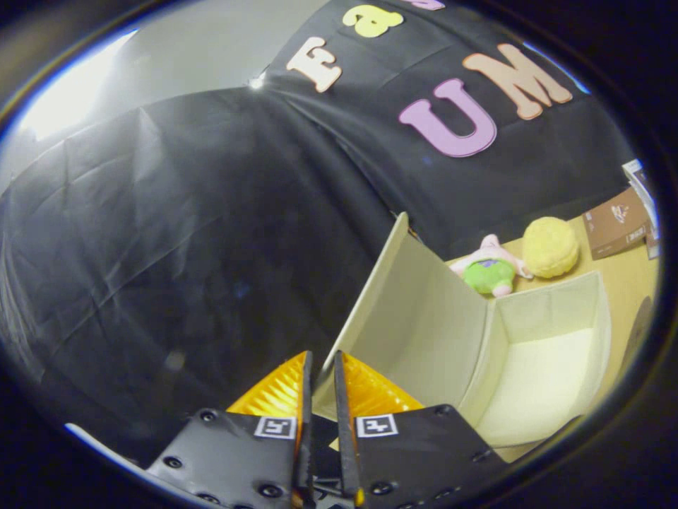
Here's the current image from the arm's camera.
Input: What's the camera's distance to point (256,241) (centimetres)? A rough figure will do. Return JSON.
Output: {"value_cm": 57}
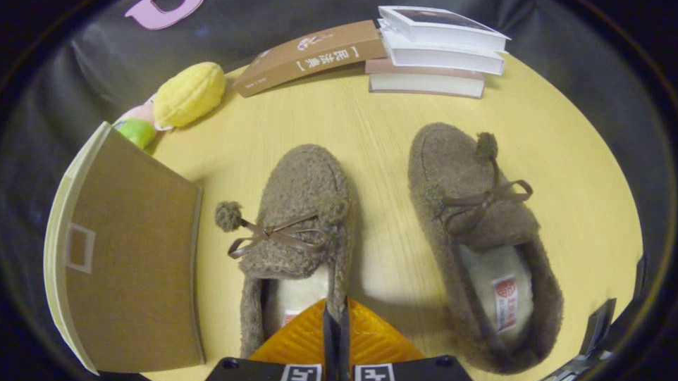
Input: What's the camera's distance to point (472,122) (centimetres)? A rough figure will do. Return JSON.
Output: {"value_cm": 25}
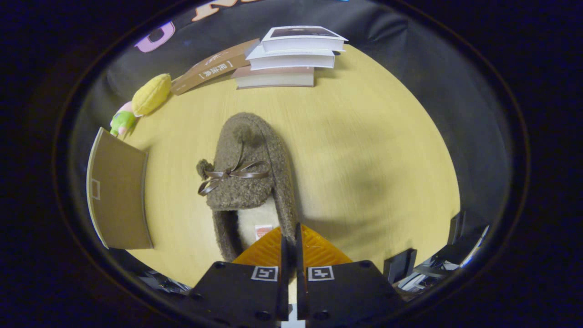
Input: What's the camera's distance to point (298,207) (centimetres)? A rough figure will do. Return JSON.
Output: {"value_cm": 19}
